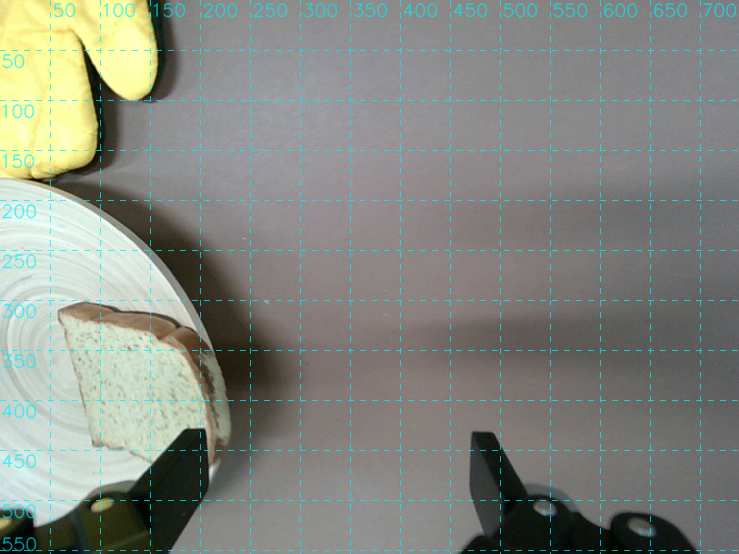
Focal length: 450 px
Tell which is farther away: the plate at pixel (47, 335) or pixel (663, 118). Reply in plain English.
Seen from the camera, of the plate at pixel (47, 335) and pixel (663, 118) the further one is the plate at pixel (47, 335).
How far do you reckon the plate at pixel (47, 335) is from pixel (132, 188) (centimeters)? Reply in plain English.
Taking depth into account, the plate at pixel (47, 335) and pixel (132, 188) are 14.7 centimeters apart.
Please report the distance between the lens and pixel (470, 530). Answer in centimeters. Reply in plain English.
The distance between the camera and pixel (470, 530) comes out to 33.7 centimeters.
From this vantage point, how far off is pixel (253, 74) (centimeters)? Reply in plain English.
The scene depth at pixel (253, 74) is 28.1 centimeters.
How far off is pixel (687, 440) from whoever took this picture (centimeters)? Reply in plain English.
Pixel (687, 440) is at a depth of 28.4 centimeters.
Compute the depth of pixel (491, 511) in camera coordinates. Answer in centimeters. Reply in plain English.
The z-distance from the camera to pixel (491, 511) is 12.1 centimeters.
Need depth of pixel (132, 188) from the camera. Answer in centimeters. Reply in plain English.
Pixel (132, 188) has a depth from the camera of 32.1 centimeters.
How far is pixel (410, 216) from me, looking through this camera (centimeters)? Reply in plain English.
Measured from the camera, pixel (410, 216) is 28.4 centimeters away.
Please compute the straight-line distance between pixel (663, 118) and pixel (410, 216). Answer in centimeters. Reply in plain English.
The segment joining pixel (663, 118) and pixel (410, 216) has a length of 14.9 centimeters.
